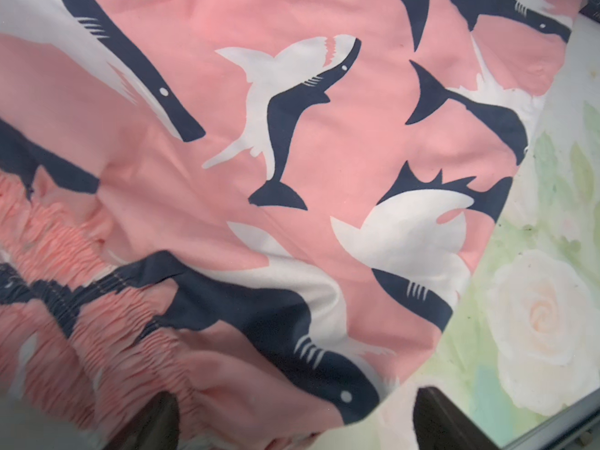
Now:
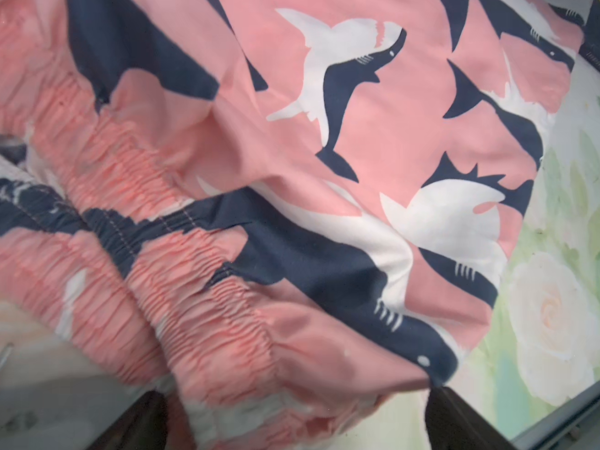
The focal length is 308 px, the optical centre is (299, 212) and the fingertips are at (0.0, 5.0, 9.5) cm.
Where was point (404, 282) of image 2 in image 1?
[340, 313]
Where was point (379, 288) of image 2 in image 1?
[303, 325]
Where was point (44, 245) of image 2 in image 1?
[2, 316]
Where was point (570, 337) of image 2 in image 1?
[569, 339]
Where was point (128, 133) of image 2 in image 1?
[57, 213]
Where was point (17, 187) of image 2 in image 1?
out of view
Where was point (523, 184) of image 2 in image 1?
[497, 184]
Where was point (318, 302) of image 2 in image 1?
[251, 340]
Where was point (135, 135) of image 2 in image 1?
[62, 214]
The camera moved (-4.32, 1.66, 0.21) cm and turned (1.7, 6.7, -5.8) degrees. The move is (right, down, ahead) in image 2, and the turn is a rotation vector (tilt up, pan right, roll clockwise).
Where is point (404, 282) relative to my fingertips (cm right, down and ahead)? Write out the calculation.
Match in image 1: (340, 313)
Lens distortion: small
Without the rotation = (340, 313) rotated by (-1.7, -6.7, 5.8) degrees = (293, 324)
Shift in x = 293 - 404 = -111 px
Pixels from centre = 293 - 299 = -6 px
Depth = (focal length × move right - pixels from centre × move ahead) / shift = (308 × (-4.32) - (-6) × 0.21) / (-111) = (-1330.56 - (-1.26)) / (-111) = -1329.3 / (-111) = 12.0 cm
Right of the camera ≈ 4.1 cm
Down from the camera ≈ 2.5 cm
From the fingertips = (right, down, depth) - fingertips = (4.1, 2.5, 12.0) - (0.0, 5.0, 9.5) = (4.1, -2.5, 2.5) cm
If I closed now, would that point be between the fingertips? no
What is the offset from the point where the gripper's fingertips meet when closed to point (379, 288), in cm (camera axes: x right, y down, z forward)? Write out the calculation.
Match in image 1: (303, 325)
Lens distortion: small
Without the rotation = (303, 325) rotated by (-1.7, -6.7, 5.8) degrees = (255, 334)
Shift in x = 255 - 379 = -124 px
Pixels from centre = 255 - 299 = -44 px
Depth = (focal length × move right - pixels from centre × move ahead) / shift = (308 × (-4.32) - (-44) × 0.21) / (-124) = (-1330.56 - (-9.24)) / (-124) = -1321.32 / (-124) = 10.7 cm
Right of the camera ≈ 2.8 cm
Down from the camera ≈ 2.4 cm
From the fingertips = (right, down, depth) - fingertips = (2.8, 2.4, 10.7) - (0.0, 5.0, 9.5) = (2.8, -2.6, 1.2) cm
If I closed now, would that point be between the fingertips? no
